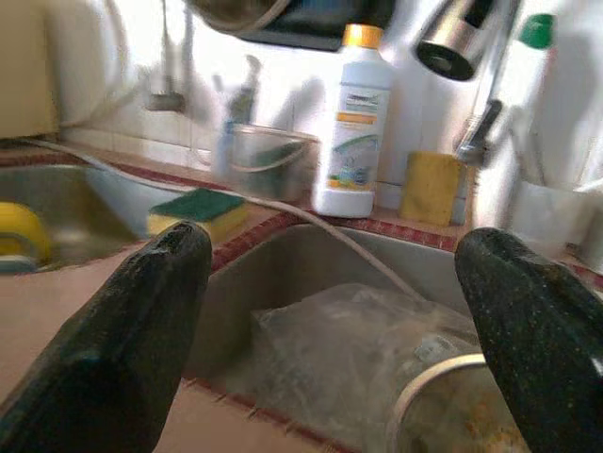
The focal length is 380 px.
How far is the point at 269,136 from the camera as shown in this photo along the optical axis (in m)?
0.473

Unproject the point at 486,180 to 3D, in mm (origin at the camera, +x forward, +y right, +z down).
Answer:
(427, 209, -45)

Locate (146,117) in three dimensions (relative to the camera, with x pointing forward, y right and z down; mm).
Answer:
(678, -274, -183)

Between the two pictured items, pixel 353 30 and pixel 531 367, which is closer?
pixel 531 367

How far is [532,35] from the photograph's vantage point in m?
0.382

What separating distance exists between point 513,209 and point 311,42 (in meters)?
0.329

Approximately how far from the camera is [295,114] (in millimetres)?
564

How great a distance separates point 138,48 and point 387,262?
1.781 feet

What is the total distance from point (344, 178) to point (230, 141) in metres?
0.186

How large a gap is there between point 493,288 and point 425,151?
17.15 inches

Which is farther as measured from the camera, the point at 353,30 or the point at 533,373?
the point at 353,30

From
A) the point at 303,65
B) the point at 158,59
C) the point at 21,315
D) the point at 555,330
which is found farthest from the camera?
the point at 158,59

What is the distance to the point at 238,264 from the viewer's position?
37.1cm

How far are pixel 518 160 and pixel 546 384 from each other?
1.325ft

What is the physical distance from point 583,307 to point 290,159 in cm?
42.5

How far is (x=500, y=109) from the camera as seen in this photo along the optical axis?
0.384 meters

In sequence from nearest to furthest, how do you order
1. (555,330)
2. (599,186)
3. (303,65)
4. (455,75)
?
(555,330) < (455,75) < (599,186) < (303,65)

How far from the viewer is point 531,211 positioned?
16.57 inches

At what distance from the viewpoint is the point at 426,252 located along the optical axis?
0.452 meters

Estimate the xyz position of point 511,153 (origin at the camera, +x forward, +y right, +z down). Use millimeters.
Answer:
(407, 226, -72)

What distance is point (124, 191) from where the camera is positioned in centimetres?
62.2

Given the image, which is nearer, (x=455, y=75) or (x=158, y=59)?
(x=455, y=75)

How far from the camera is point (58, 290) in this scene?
0.889 ft
